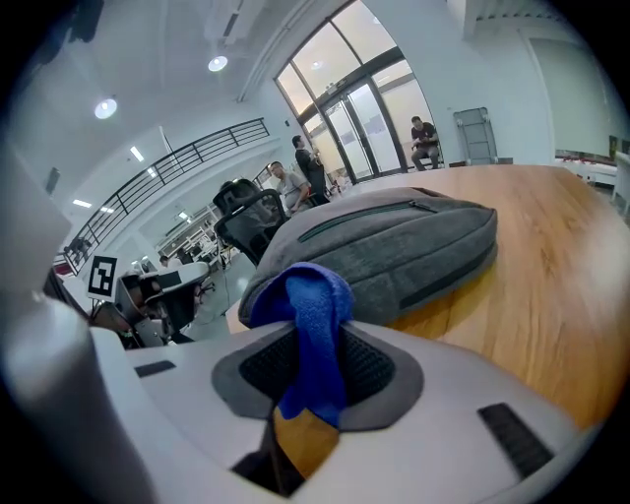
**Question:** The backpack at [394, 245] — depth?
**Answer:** About 14.6 cm

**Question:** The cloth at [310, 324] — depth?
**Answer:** About 9.2 cm

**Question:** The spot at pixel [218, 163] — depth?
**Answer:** About 366.2 cm

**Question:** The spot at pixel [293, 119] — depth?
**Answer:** About 381.1 cm

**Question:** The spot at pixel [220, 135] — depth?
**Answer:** About 364.2 cm

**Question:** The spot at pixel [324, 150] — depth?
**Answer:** About 422.7 cm

